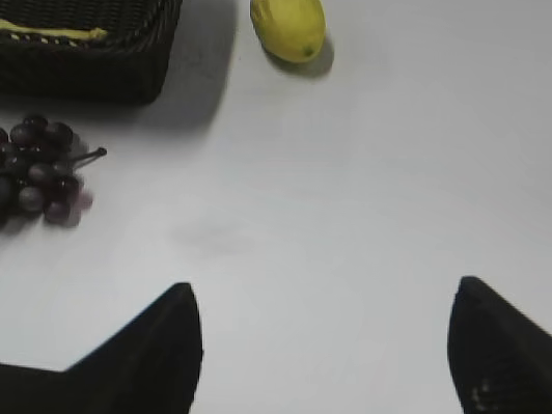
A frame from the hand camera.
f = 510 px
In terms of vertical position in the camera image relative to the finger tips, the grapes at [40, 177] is further up.
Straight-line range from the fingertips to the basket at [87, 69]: 0.322 meters.
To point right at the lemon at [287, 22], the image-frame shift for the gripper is up.
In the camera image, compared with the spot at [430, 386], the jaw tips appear higher.
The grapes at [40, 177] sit 0.321 meters from the gripper's fingertips.
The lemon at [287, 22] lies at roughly 0.418 meters from the camera.
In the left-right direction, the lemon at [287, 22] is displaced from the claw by 0.027 meters left.
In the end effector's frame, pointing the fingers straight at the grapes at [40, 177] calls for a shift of 0.199 meters left and 0.052 meters down.
